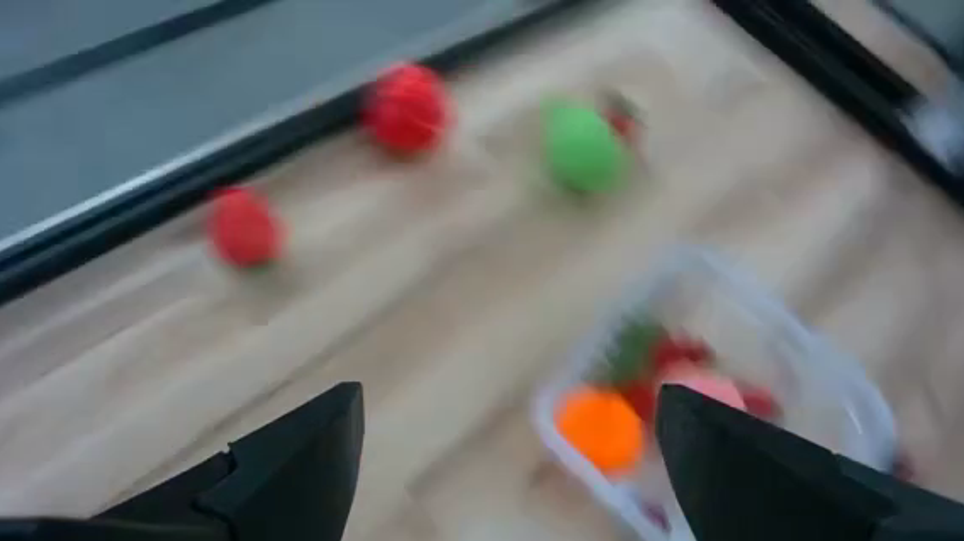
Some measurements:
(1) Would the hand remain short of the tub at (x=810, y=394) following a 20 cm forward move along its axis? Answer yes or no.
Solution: Yes
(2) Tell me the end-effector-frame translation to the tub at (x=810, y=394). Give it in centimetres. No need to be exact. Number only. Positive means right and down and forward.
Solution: (24, 14, 26)
